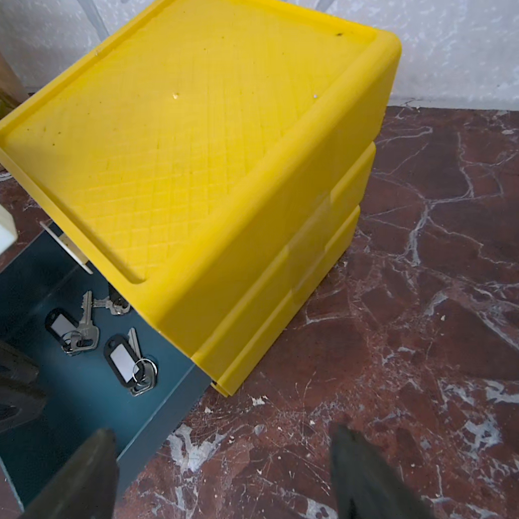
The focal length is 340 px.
Q1. distance from fingertips to the key seen at (x=87, y=330)?
A1. 0.249 metres

Q2. whats the distance to the bottom drawer seen at (x=44, y=281) from the gripper fingers
A2. 0.290 metres

